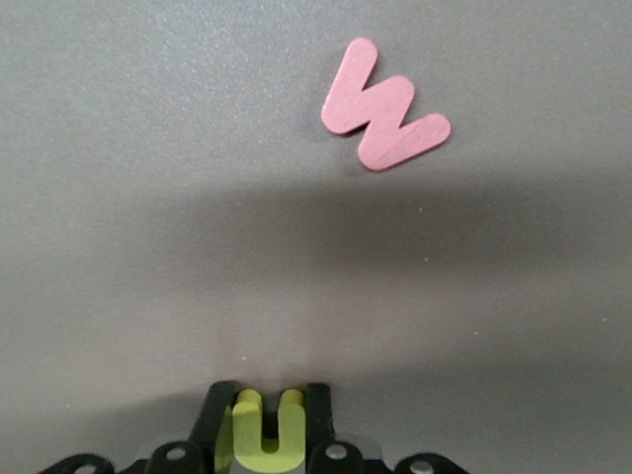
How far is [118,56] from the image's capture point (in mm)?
137

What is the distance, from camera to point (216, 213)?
0.146m

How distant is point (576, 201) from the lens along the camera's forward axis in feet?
0.473

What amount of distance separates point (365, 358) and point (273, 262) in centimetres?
4.1

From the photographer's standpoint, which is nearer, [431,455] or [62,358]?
[431,455]

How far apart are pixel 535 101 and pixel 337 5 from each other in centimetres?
6.0

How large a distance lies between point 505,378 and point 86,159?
14.2cm

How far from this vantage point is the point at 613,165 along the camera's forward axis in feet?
0.466

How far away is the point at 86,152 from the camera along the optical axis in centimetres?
14.3

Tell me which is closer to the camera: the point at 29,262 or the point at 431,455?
the point at 431,455

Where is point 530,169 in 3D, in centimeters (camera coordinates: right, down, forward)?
(6.0, -1.9, 14.2)

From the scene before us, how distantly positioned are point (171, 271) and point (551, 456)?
132 millimetres

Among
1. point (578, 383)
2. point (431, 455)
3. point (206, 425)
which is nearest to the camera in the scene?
point (431, 455)

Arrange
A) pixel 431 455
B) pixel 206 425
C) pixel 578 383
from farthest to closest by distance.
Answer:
pixel 578 383, pixel 206 425, pixel 431 455

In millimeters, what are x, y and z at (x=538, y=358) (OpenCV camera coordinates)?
(67, 37, 154)

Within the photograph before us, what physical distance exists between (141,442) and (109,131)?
0.099 metres

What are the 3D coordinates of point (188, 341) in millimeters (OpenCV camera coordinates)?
(-39, 32, 154)

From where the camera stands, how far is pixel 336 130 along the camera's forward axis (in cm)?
13.4

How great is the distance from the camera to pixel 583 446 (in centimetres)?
16.0

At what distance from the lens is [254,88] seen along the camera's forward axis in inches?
5.46

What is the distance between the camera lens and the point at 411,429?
0.523 feet

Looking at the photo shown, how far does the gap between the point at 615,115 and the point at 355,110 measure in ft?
0.238

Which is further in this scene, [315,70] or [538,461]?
[538,461]
